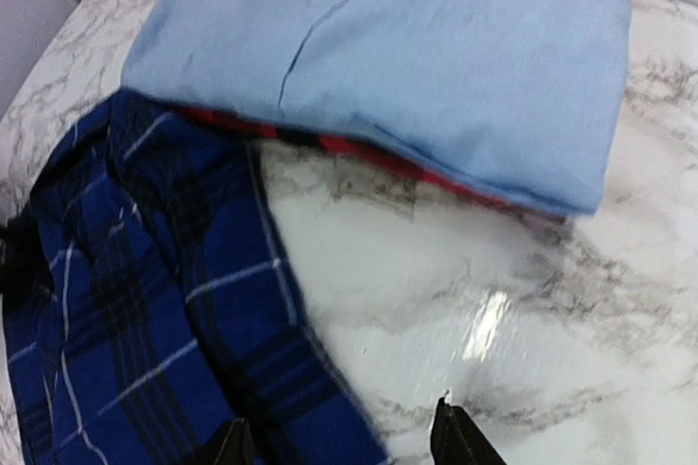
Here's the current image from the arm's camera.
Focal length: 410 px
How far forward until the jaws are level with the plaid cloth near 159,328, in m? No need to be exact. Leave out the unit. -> 0.09
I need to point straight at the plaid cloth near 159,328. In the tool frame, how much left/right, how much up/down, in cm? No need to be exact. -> left by 9, down by 4
